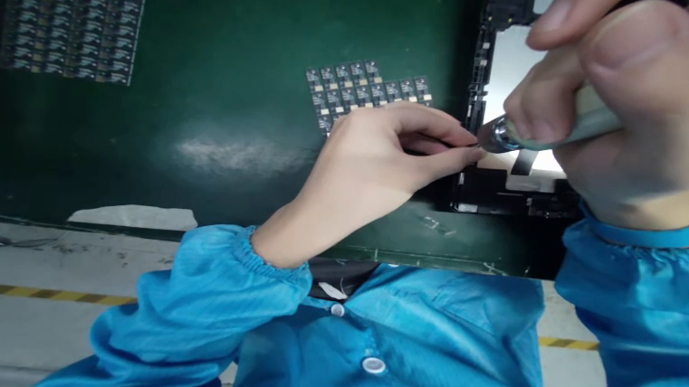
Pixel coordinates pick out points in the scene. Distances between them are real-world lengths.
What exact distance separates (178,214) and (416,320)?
305 mm

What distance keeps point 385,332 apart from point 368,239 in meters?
0.168

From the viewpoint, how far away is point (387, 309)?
0.345 meters

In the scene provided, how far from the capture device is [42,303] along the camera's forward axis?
1083 mm

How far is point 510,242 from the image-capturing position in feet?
0.799

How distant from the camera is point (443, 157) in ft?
0.604

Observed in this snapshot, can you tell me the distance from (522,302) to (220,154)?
1.428ft

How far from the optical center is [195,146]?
0.236 m

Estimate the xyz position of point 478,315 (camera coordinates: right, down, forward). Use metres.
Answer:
(0.168, 0.203, 0.348)

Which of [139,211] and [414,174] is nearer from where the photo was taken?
[414,174]

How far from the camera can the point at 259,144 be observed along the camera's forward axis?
0.235 metres

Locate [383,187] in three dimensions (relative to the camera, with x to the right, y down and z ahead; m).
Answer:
(0.024, -0.005, 0.170)

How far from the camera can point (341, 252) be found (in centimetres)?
24.3

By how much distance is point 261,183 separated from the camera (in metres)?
0.237

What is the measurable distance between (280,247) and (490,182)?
164mm

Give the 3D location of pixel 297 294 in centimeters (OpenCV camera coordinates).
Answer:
(-3.4, 9.5, 19.9)

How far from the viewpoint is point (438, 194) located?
9.49 inches

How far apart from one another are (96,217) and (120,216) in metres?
0.018

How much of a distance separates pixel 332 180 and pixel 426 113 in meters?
0.086
